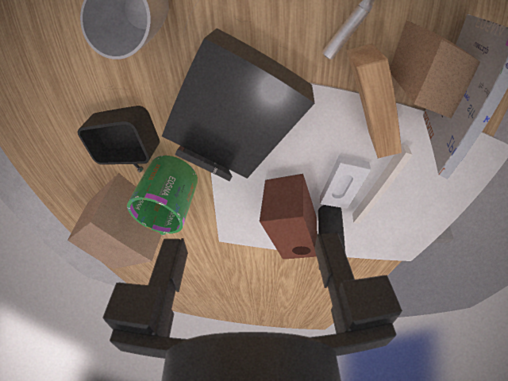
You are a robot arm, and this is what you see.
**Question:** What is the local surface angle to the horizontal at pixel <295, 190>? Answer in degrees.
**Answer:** 90

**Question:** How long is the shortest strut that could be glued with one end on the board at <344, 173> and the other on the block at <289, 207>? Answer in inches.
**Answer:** 0.5

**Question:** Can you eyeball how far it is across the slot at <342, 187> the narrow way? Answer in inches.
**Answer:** 0.6

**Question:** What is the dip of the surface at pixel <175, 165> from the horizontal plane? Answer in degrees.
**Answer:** 88

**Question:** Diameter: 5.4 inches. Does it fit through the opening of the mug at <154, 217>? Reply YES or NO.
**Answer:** NO.

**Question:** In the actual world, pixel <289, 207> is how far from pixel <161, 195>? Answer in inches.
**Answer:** 5.4

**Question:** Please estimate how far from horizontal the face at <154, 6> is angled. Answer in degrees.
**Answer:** 87

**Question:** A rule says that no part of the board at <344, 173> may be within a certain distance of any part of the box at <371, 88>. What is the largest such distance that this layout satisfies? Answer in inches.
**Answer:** 1.5

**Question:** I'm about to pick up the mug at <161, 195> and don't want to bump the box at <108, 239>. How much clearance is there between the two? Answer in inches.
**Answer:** 0.8

